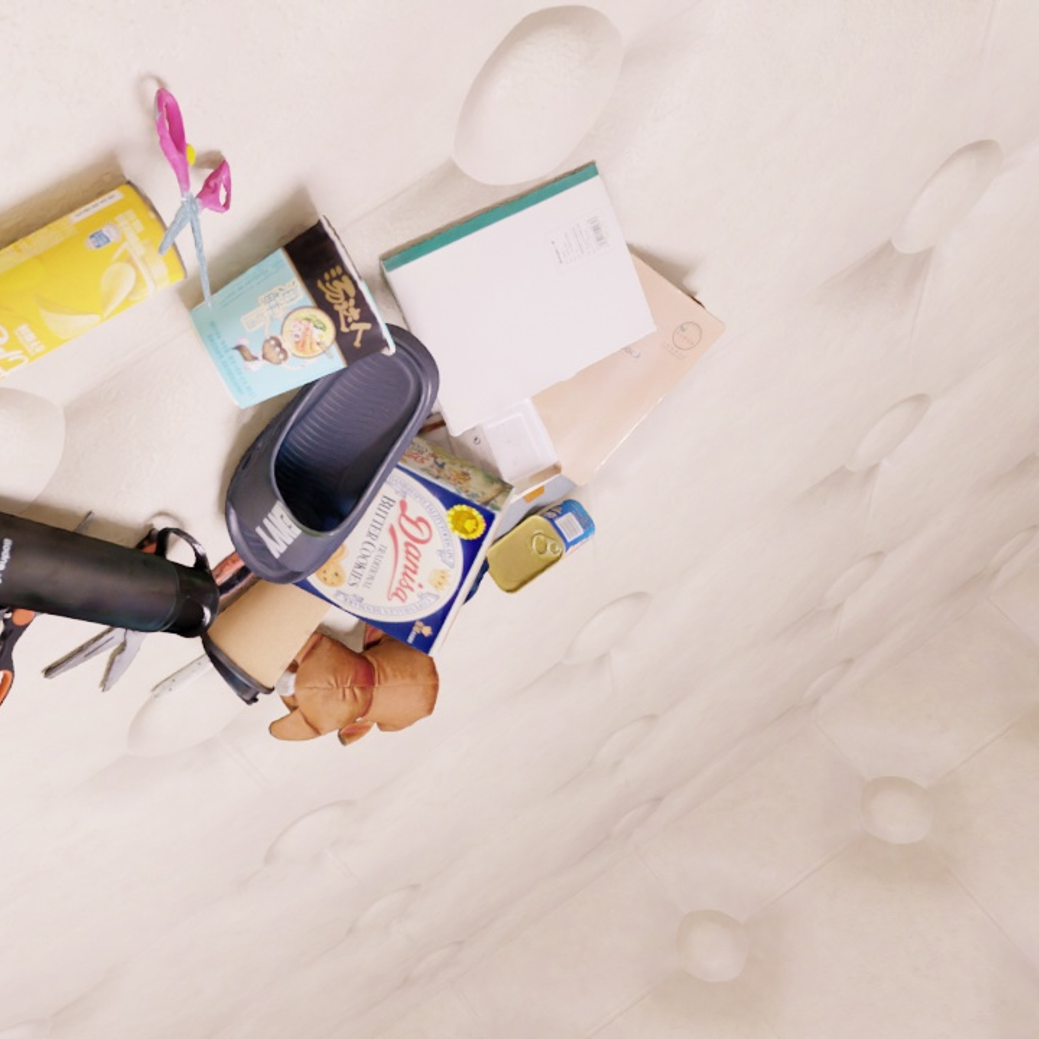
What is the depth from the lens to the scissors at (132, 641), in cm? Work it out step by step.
Edge pixels: (43, 675), (203, 551)
Physical size across the view ≈ 18.2 cm
Size in the image = √((203 − 43)² + (675 − 551)²) = 202 px
Focal length ≈ 1320 px
Distance from the camera = focal length × physical size / size in the image = 1320 × 18.2 / 202 = 118.9 cm
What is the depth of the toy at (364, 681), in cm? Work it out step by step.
Edge pixels: (282, 697), (437, 696)
Physical size across the view ≈ 16.4 cm
Size in the image = √((437 − 282)² + (697 − 696)²) = 155 px
Distance from the camera = focal length × physical size / size in the image = 1320 × 16.4 / 155 = 139.7 cm
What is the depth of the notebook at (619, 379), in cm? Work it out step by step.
Edge pixels: (687, 293), (556, 468)
Physical size across the view ≈ 20.5 cm
Size in the image = √((687 − 556)² + (468 − 293)²) = 219 px
Distance from the camera = focal length × physical size / size in the image = 1320 × 20.5 / 219 = 123.6 cm
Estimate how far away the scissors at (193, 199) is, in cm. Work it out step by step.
Edge pixels: (160, 85), (204, 302)
Physical size across the view ≈ 13.7 cm
Size in the image = √((204 − 160)² + (302 − 85)²) = 221 px
Distance from the camera = focal length × physical size / size in the image = 1320 × 13.7 / 221 = 81.8 cm
